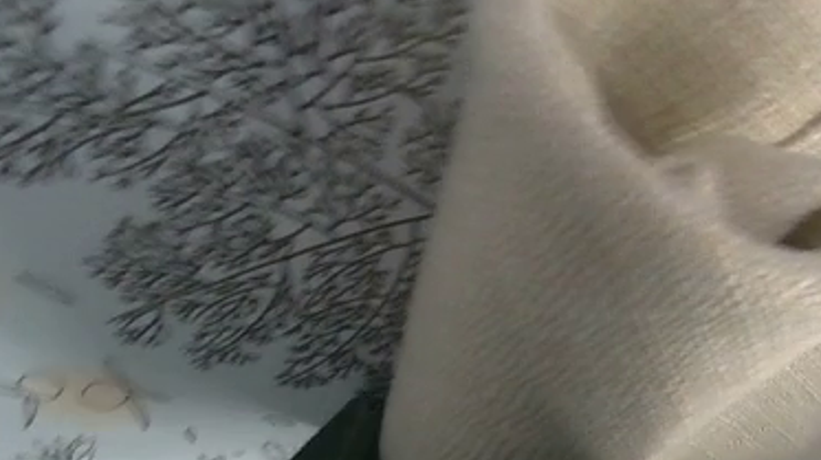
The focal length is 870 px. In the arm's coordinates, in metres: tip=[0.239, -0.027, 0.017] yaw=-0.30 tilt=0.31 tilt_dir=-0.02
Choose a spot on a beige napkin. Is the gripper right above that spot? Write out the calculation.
Beige napkin: pixel (800, 243)
Going straight down, the gripper lands at: (443, 420)
Gap right in the image ≈ 0.033 m
Gap up in the image ≈ 0.057 m
Image right, in the arm's axes = (cos(yaw), sin(yaw)) = (cos(-0.30), sin(-0.30)) = (0.955, -0.296)
Image up, in the arm's axes = (-sin(yaw), cos(yaw)) = (0.296, 0.955)
Move = gap right · image right + gap up · image up = 0.033 · (0.955, -0.296) + 0.057 · (0.296, 0.955) = (0.048, 0.045) m
New position = tip + move = (0.239, -0.027) + (0.048, 0.045) = (0.287, 0.018) m
Length of the move = √(0.048² + 0.045²) = 0.066 m
Lined up (within 0.02 m)? 0.066 ≥ 0.02, so no
